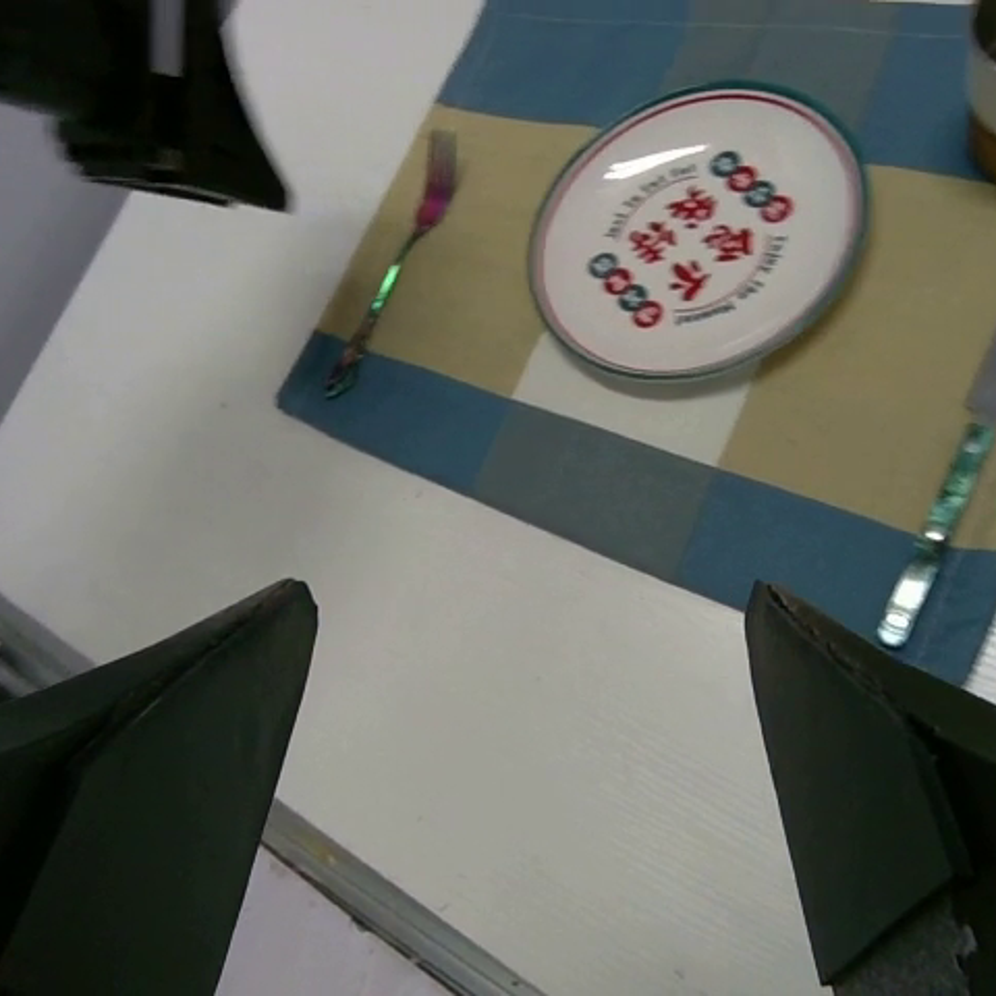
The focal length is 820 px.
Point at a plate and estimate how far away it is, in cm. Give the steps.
Position in the image: (698, 229)
Opposite edges: (547, 325), (848, 145)
Size in pixels = sqrt((848 - 547)^2 + (325 - 145)^2) = 351 px
Actual size: about 19.7 cm
Depth = focal length * actual size / size in pixels = 820 * 19.7 / 351 = 46.0 cm
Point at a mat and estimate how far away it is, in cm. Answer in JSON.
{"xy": [582, 488], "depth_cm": 46.8}
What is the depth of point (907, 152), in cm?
45.1
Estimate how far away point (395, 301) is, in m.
0.569
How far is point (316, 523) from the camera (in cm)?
53.9
